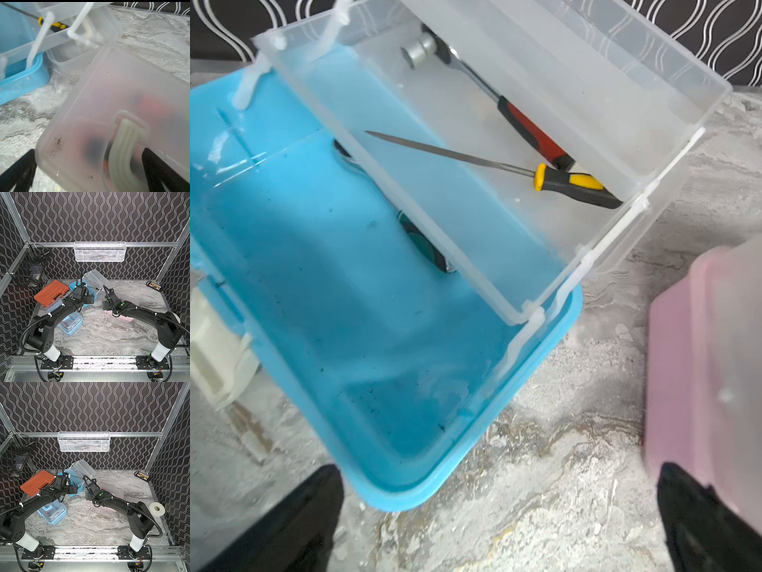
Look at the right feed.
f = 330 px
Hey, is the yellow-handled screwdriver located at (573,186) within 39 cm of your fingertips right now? yes
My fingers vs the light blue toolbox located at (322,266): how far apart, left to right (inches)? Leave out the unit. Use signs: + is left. 5.4
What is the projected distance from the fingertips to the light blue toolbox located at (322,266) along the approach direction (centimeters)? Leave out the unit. 16.1
